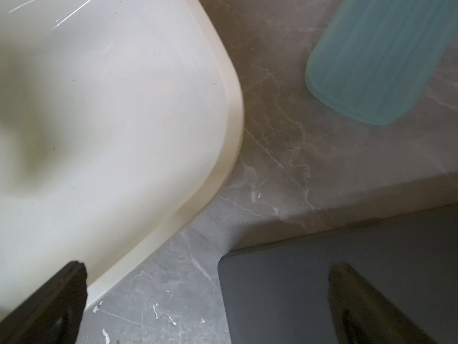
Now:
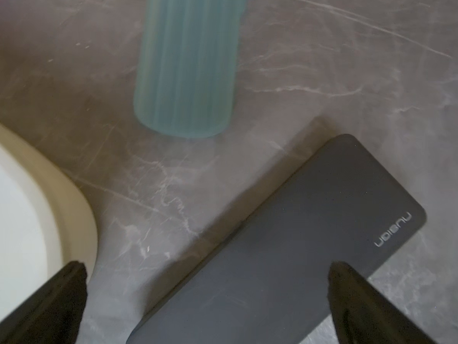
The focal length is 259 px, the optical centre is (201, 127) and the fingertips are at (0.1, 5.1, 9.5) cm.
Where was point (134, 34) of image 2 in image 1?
out of view
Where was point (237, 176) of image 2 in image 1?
[380, 176]
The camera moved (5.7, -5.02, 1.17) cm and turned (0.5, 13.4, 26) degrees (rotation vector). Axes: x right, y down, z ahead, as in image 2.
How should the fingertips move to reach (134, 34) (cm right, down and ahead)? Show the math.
Same point in image 1: out of view, so can't triangulate
Estimated depth: about 22.6 cm
Right of the camera: about -5.9 cm
Down from the camera: about -7.6 cm
Offset = (right, down, depth) - fingertips = (-5.9, -7.6, 22.6) - (0.1, 5.1, 9.5) = (-6.0, -12.7, 13.1) cm
Would closing now pinch that exact spot? no
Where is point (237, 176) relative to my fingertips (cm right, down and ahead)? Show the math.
Same point in image 1: (380, 176)
Lens distortion: small
Corrected for the turn = (380, 176) rotated by (-0.5, -13.4, -26) degrees = (307, 111)
Parallax in x = 307 - 237 = 70 px
Pixels from centre = 307 - 201 = 106 px
Depth = (focal length * move right - pixels from centre * move ahead) / parallax = (259 * 5.7 - 106 * 1.17) / 70 = (1476.3 - 124.02) / 70 = 1352.28 / 70 = 19.3 cm
Right of the camera: about 2.7 cm
Down from the camera: about 3.4 cm
Offset = (right, down, depth) - fingertips = (2.7, 3.4, 19.3) - (0.1, 5.1, 9.5) = (2.6, -1.7, 9.8) cm
Would closing now pinch that exact spot? no
